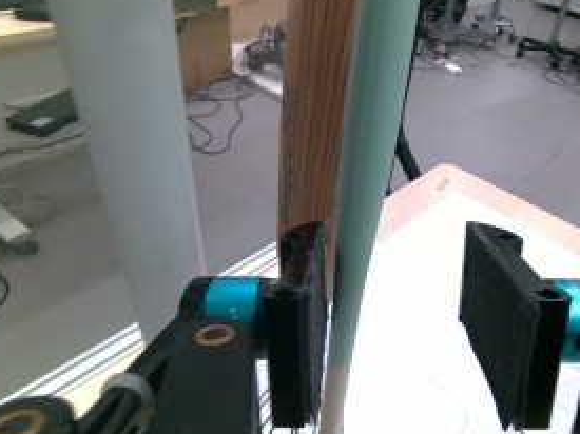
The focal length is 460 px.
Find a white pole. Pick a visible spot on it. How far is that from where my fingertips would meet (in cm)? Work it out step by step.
Where the fingertips would meet: pixel (391, 267), depth: about 11.4 cm
White pole: pixel (114, 24), depth: about 7.1 cm
Forward = object depth - fingertip depth = 7.1 - 11.4 = -4.3 cm
Right of the fingertips: about -4.7 cm
Down from the fingertips: about -4.1 cm
Total distance = sqrt(forward^2 + right^2 + down^2) = sqrt((-4.3)^2 + (-4.7)^2 + (-4.1)^2) = 7.6 cm
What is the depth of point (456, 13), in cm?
342.4
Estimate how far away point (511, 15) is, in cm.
393.1
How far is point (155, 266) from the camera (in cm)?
10.5
